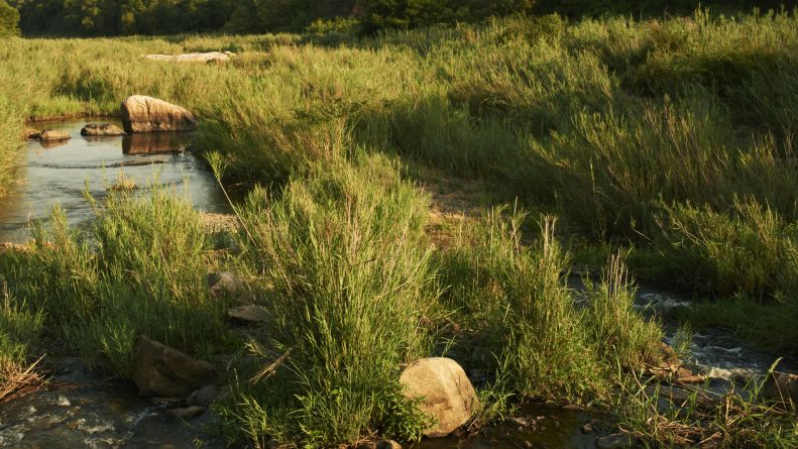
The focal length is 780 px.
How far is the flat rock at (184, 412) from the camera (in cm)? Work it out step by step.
Edge pixels: (169, 414), (206, 409)
Actual span ≈ 20.6 cm
Span in pixels = √((206 − 169)² + (414 − 409)²) = 37 px
Depth = focal length × actual span ÷ span in pixels = 780 × 20.6 ÷ 37 = 434.3 cm
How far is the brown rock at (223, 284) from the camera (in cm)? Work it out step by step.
Edge pixels: (207, 283), (241, 283)
Actual span ≈ 24.7 cm
Span in pixels = 241 − 207 = 34 px
Depth = focal length × actual span ÷ span in pixels = 780 × 24.7 ÷ 34 = 566.6 cm
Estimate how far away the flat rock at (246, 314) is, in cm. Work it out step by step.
Edge pixels: (228, 309), (270, 316)
Actual span ≈ 28.9 cm
Span in pixels = √((270 − 228)² + (316 − 309)²) = 43 px
Depth = focal length × actual span ÷ span in pixels = 780 × 28.9 ÷ 43 = 524.2 cm
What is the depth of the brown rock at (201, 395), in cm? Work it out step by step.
Edge pixels: (187, 403), (219, 388)
Actual span ≈ 20.6 cm
Span in pixels = √((219 − 187)² + (403 − 388)²) = 35 px
Depth = focal length × actual span ÷ span in pixels = 780 × 20.6 ÷ 35 = 459.1 cm
